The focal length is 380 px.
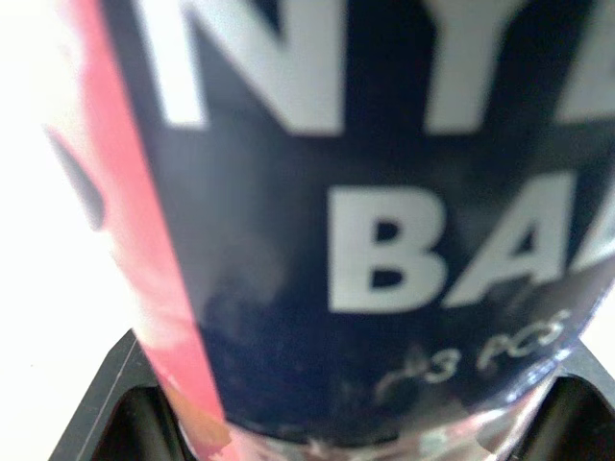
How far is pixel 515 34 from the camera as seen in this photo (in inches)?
1.25

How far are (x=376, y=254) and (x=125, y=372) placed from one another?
4.8 centimetres

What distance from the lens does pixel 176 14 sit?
0.109 ft

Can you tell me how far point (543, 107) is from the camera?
3.5cm

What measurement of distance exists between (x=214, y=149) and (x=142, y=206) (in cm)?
1.3

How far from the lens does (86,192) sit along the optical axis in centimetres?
4.8

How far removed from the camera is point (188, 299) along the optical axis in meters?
0.05

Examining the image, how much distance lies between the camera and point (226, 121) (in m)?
0.04

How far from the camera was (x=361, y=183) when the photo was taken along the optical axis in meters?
0.04

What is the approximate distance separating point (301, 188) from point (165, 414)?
0.05m

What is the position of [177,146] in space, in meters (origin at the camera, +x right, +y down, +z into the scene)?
(-0.014, -0.008, 0.039)

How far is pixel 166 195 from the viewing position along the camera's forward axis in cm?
4.2

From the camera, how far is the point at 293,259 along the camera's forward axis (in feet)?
0.14

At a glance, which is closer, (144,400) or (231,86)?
(231,86)

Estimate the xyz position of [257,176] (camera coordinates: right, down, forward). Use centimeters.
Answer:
(-0.5, -0.5, 3.8)

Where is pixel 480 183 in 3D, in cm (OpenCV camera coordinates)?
(1.7, -0.4, 3.8)

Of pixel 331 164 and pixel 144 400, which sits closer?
pixel 331 164

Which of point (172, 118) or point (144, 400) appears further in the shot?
point (144, 400)

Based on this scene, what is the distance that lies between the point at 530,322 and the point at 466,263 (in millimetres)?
16

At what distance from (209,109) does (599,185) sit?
0.04m
